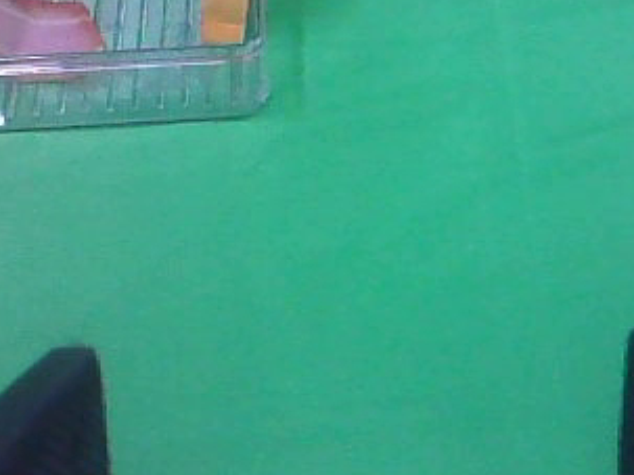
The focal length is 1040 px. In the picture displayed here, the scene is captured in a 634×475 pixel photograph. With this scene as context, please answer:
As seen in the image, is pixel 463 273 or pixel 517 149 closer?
pixel 463 273

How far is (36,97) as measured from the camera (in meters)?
0.452

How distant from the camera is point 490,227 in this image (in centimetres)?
42.1

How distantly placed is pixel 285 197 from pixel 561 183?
0.115 m

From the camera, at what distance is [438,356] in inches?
15.35

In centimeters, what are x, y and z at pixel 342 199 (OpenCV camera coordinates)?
(1.0, -1.6, 43.1)

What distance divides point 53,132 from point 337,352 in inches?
6.43

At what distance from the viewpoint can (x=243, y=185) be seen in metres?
0.437

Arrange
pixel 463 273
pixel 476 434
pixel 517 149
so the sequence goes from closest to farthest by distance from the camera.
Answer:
pixel 476 434 < pixel 463 273 < pixel 517 149

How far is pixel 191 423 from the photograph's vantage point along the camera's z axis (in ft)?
1.246

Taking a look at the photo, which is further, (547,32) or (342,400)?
(547,32)

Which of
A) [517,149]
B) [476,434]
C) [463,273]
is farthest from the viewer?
[517,149]

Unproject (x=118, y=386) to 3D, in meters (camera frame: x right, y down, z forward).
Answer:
(-0.072, 0.053, 0.389)

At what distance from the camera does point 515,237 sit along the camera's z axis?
16.43 inches

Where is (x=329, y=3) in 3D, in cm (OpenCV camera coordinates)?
(0.6, -11.3, 49.6)

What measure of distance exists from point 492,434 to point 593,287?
0.073 meters

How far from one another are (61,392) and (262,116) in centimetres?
36.0

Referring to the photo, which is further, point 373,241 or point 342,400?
point 373,241

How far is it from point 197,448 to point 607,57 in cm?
25.2

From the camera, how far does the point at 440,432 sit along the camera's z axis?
1.227 ft

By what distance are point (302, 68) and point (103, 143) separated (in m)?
0.095

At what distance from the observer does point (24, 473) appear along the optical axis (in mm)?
95

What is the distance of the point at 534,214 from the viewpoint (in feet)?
1.389
